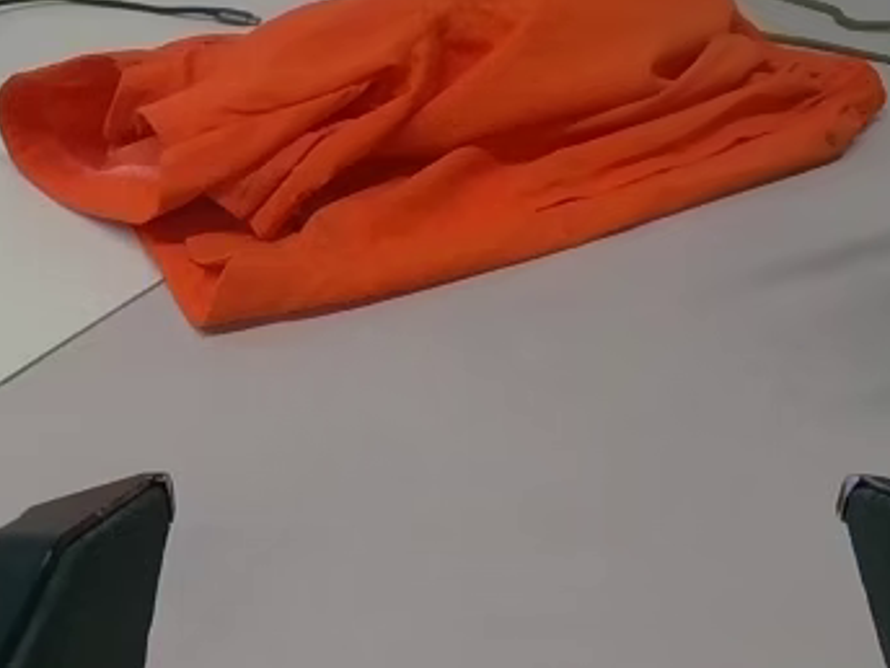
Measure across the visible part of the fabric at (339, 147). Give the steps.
Actual size ≈ 32.8 cm
Endpoints: (97, 216), (757, 29)
Apparent size = sqrt((757 - 97)^2 + (216 - 29)^2) = 686 px
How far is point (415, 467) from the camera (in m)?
0.319
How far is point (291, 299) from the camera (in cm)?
38.7
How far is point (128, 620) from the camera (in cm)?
8.9
